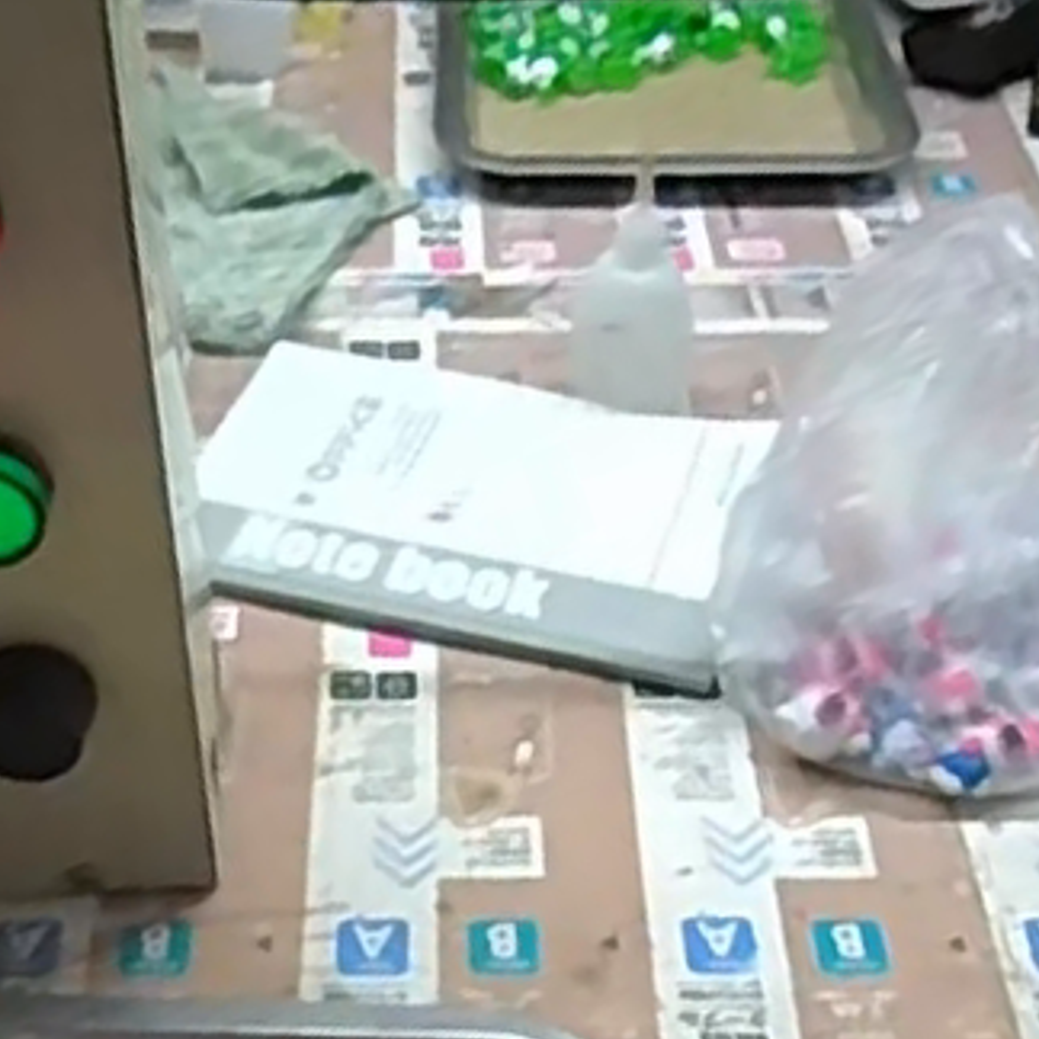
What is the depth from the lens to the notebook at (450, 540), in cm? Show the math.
Edges: (199, 456), (720, 563)
Physical size across the line of sight: about 18.5 cm
Size in the image = sqrt((720 - 199)^2 + (563 - 456)^2) = 532 px
Focal length: about 1840 px
Distance = focal length * physical size / size in the image = 1840 * 18.5 / 532 = 64.0 cm
